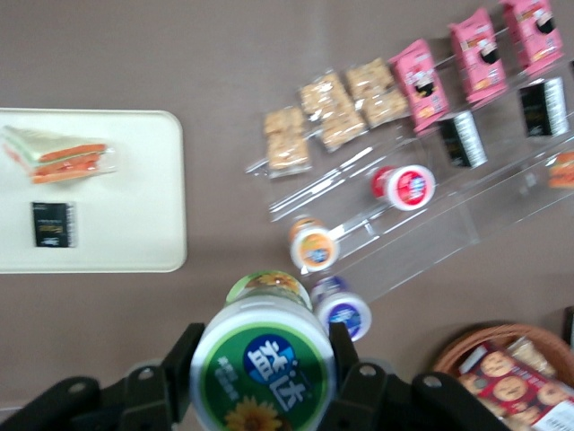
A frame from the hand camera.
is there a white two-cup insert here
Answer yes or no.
No

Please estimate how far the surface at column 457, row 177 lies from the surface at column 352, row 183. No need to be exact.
Roughly 186 mm.

